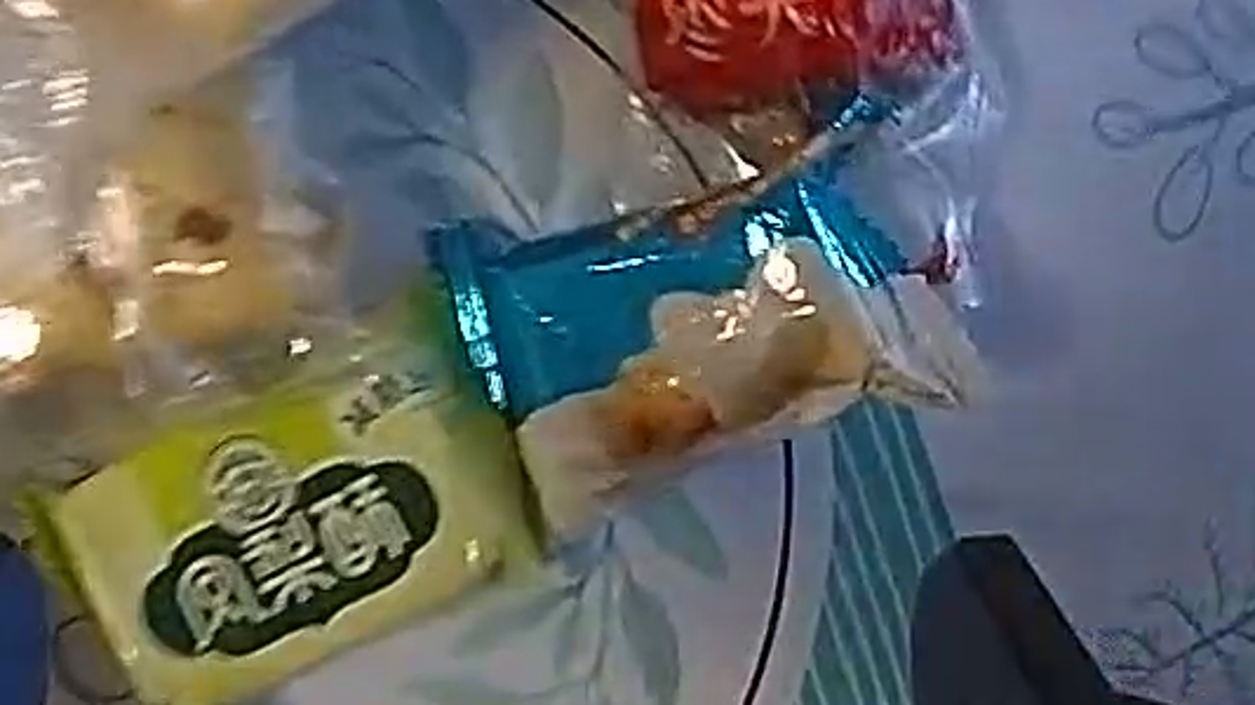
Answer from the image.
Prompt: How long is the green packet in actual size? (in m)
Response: 0.06

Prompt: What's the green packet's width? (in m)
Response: 0.04

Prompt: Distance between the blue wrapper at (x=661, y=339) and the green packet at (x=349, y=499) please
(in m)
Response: 0.05

